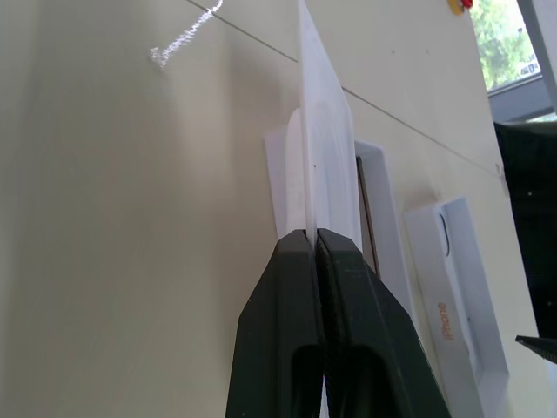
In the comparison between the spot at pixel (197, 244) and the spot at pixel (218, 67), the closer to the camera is the spot at pixel (197, 244).
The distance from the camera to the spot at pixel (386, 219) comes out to 23 centimetres.
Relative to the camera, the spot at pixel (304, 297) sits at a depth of 6 centimetres.
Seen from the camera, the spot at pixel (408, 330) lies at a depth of 6 centimetres.
